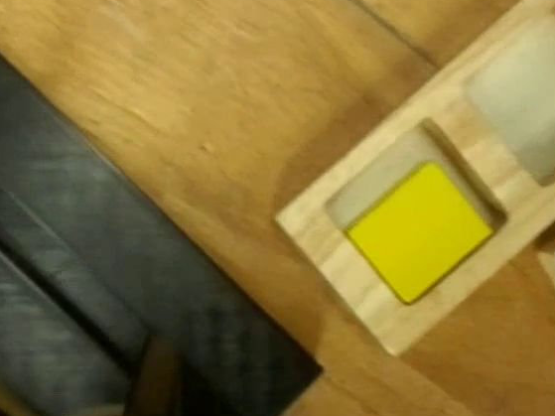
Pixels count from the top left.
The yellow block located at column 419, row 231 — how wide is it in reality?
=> approximately 0.032 m
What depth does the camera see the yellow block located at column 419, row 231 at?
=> approximately 0.207 m
